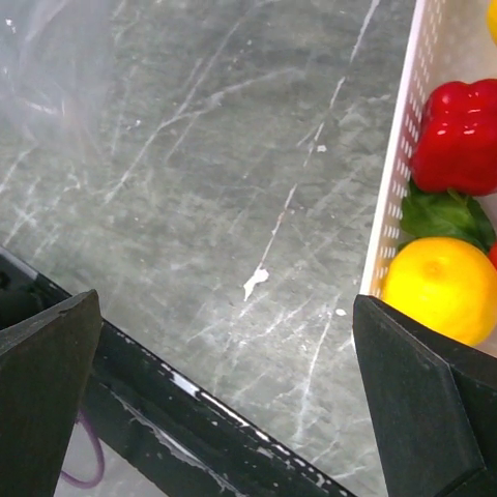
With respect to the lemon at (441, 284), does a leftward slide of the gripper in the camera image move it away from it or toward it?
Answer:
away from it
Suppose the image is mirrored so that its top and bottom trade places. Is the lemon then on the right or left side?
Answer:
right
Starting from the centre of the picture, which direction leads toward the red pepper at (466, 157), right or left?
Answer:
right
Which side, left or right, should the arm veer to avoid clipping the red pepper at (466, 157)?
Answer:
left
